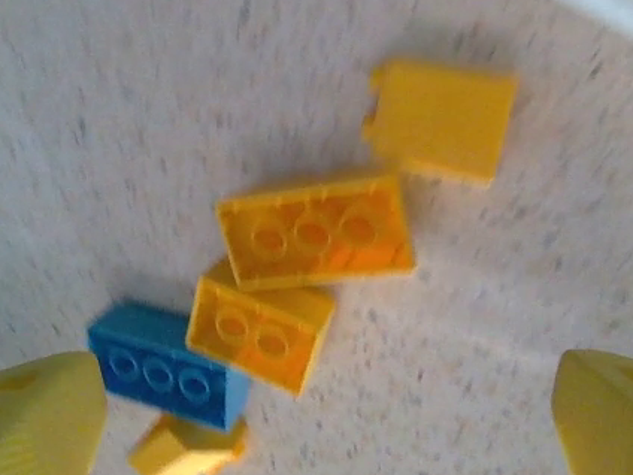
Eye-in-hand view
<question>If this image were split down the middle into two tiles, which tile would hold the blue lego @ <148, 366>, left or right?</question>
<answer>Left</answer>
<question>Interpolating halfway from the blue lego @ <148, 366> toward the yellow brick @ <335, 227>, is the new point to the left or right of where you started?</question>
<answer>Right</answer>
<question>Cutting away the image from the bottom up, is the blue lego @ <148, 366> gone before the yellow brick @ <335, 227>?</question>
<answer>Yes</answer>
